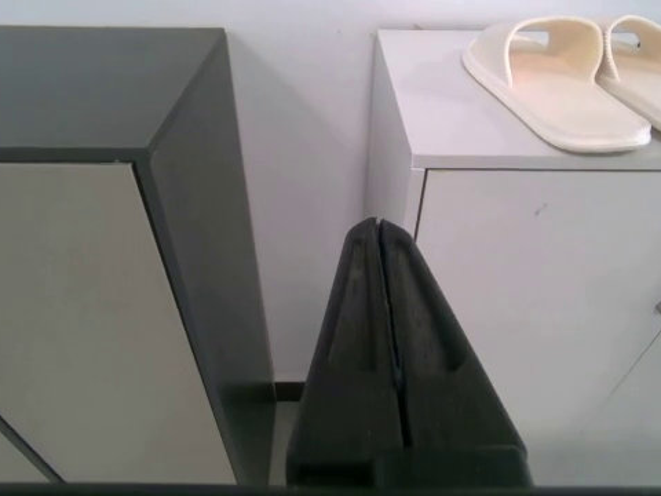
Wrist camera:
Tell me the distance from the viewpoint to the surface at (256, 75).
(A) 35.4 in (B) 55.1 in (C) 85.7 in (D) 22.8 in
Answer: (D) 22.8 in
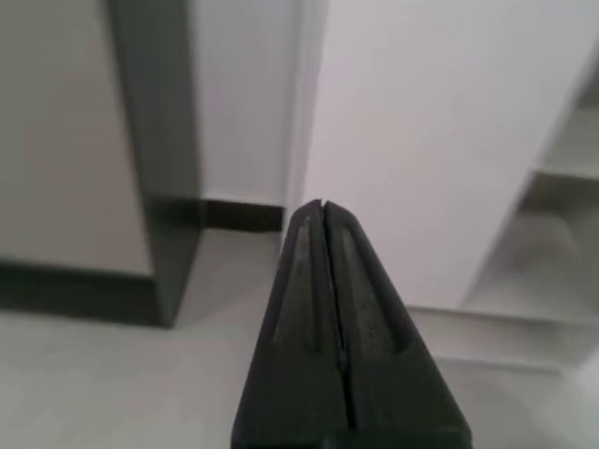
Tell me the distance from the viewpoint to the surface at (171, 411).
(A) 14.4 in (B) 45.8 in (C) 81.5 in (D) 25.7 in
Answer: (D) 25.7 in
